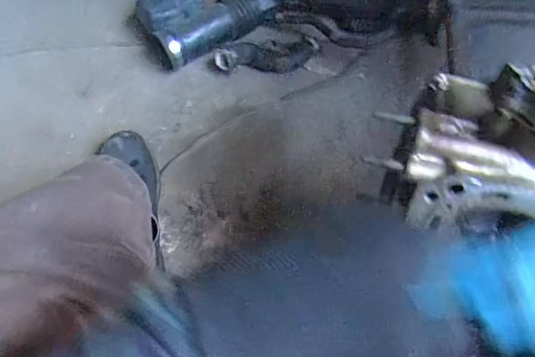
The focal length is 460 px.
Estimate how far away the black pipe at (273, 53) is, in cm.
90.1
